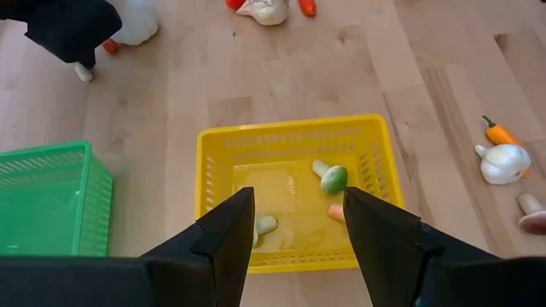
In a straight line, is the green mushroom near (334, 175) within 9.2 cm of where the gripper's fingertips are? No
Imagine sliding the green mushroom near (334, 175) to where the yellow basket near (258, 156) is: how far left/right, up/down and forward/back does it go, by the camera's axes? Left: 6.6 cm, up: 1.6 cm and forward: 2.9 cm
